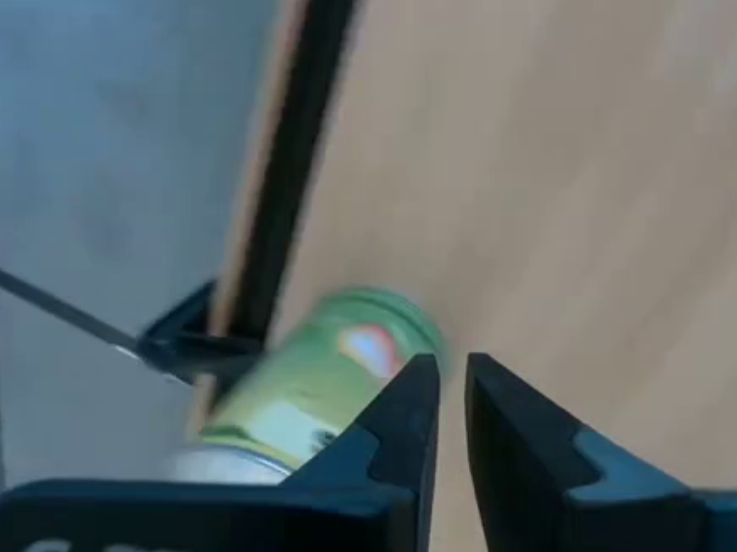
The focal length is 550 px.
nearer the camera? the point at column 531, row 430 or the point at column 180, row 77
Answer in a sentence. The point at column 531, row 430 and the point at column 180, row 77 differ in depth, and the closer of them is the point at column 531, row 430.
Please verify whether the lens is less than 40 in from the point at column 53, row 314. No
What depth would a depth sensor at the camera report for the point at column 55, row 353 in inches? Answer in a sentence. The range from the camera to the point at column 55, row 353 is 71.9 in.
For this image, is the camera closer to the point at column 454, row 507 or not, when compared with the point at column 573, row 204? No
Can you measure the point at column 531, row 430 to the point at column 180, row 77 in inches? Answer in a sentence. Going straight from the point at column 531, row 430 to the point at column 180, row 77 covers 52.0 in.
